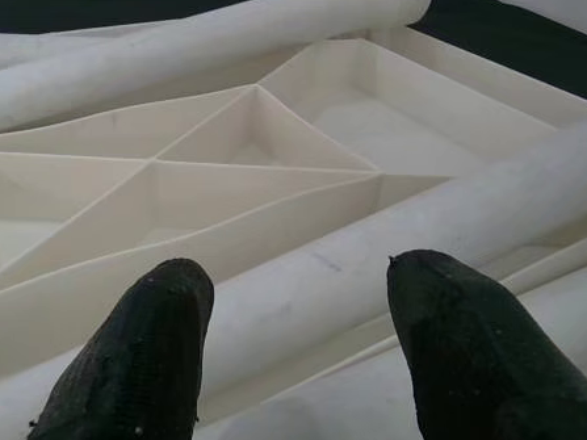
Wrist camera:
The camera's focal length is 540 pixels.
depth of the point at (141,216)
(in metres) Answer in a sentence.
In camera coordinates, the point at (141,216) has a depth of 0.204 m.
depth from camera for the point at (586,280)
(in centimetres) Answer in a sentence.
The z-distance from the camera to the point at (586,280) is 18.1 cm.
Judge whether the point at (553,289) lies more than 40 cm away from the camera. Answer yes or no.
No.
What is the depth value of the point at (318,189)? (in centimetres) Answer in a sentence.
The point at (318,189) has a depth from the camera of 20.5 cm.
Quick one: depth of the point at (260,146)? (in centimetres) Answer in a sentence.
The point at (260,146) appears at a camera distance of 28.5 cm.
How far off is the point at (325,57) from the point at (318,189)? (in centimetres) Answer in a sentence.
Going straight from the point at (318,189) to the point at (325,57) covers 16.9 cm.
